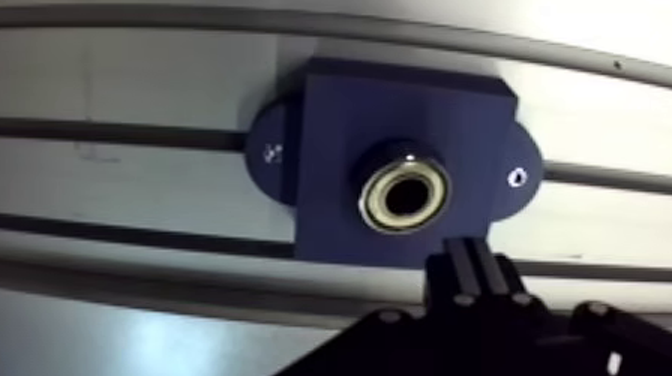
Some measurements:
Please report the distance between the lens and the metal bearing near (404, 195). I need it in cm. Round it. 21 cm
If I'm looking through this camera, how far away is point (275, 252), in cm? Round it. 26 cm
distance camera the dark blue housing near (345, 113)
I need it in cm. Round it. 20 cm
Estimate depth: point (620, 117). I need it in cm. Round it. 22 cm
Guess how far point (237, 297) is from the lens. I need it in cm. Round it. 26 cm
From the camera, how far is point (200, 301), in cm? Round it. 26 cm
